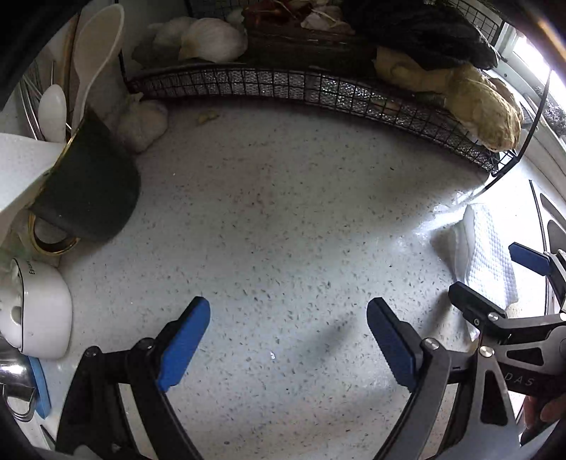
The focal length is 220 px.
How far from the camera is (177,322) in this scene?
83 millimetres

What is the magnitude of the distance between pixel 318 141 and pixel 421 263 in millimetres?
120

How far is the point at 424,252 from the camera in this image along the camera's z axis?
0.425 ft

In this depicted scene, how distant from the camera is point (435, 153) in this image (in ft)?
0.52

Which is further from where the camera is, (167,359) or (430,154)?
(430,154)

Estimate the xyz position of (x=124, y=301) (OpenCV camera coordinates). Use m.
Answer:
(-0.121, 0.047, 0.123)

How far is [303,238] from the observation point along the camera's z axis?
0.14 m

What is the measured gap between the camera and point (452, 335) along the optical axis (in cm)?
11.0

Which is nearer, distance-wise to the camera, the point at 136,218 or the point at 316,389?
the point at 316,389

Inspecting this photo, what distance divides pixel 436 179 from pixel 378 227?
8.0cm

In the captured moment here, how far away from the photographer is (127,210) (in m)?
0.14

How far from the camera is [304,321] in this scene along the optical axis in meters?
0.12

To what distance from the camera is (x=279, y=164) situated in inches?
6.01

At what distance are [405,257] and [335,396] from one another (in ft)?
0.33

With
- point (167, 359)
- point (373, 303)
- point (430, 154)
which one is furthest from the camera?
point (430, 154)

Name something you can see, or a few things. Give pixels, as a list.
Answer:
- small white pot (38, 314)

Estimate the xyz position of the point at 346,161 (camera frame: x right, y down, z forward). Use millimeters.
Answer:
(45, -59, 153)

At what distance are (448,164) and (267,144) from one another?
16.8cm
